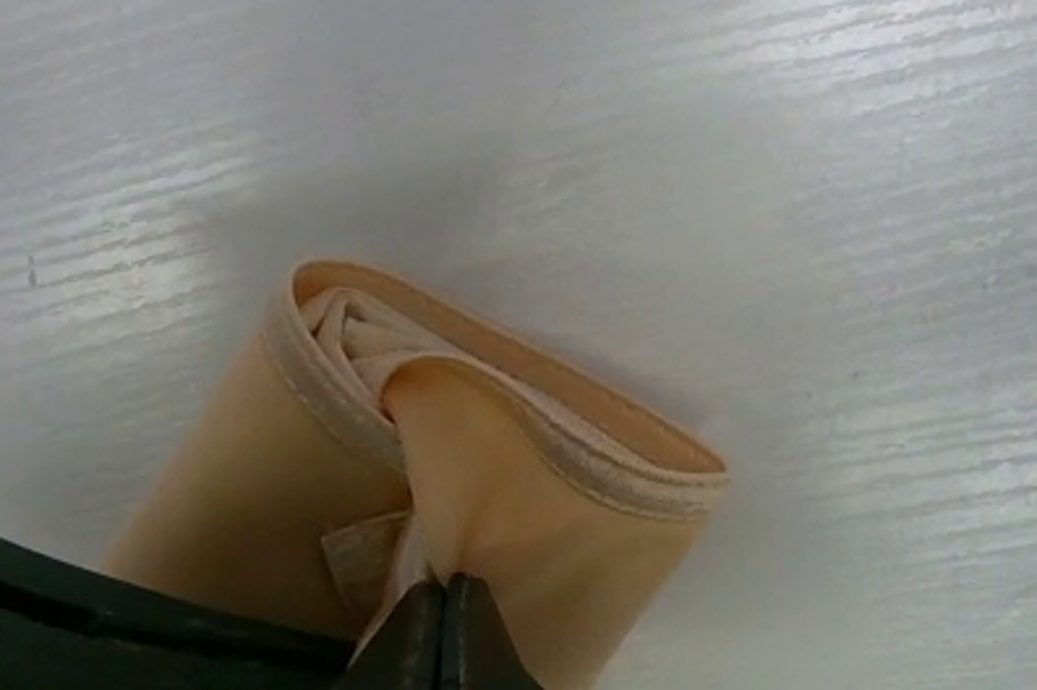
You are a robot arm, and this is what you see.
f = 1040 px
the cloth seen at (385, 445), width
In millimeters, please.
71 mm.
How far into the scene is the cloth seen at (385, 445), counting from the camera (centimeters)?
14.5 cm.
